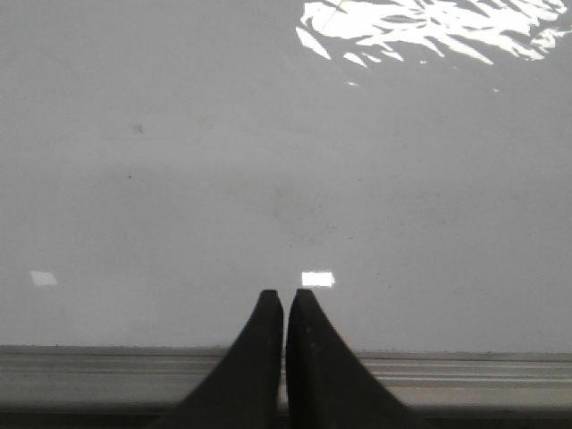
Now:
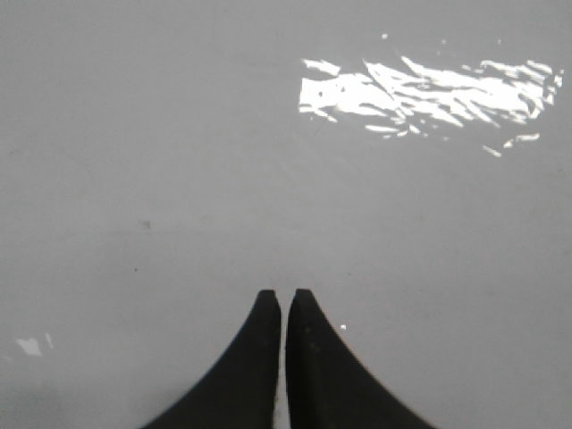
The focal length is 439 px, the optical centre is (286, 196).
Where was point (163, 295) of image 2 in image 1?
[161, 204]
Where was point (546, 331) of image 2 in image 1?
out of view
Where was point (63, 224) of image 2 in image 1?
[47, 130]
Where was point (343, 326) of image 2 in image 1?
[355, 234]
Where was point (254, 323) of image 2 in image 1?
on the gripper
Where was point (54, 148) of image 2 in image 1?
[30, 46]
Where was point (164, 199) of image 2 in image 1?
[156, 102]
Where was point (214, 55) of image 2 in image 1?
out of view
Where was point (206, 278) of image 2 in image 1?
[207, 186]
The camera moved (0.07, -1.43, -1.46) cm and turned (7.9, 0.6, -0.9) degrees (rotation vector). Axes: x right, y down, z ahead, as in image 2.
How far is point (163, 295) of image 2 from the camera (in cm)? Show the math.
In image 1: (161, 204)
Lens distortion: small
Corrected for the turn = (161, 204) rotated by (-7.9, -0.6, 0.9) degrees = (154, 263)
Shift in y = 263 - 295 = -32 px
Pixels from centre = 263 - 196 = 67 px
Depth = (focal length * move down - pixels from centre * move ahead) / shift = (439 * (-1.43) - 67 * (-1.46)) / (-32) = (-627.77 - (-97.82)) / (-32) = -529.95 / (-32) = 16.6 cm
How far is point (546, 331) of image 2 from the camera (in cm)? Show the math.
In image 1: out of view, so can't triangulate
Estimated depth ≈ 16.8 cm
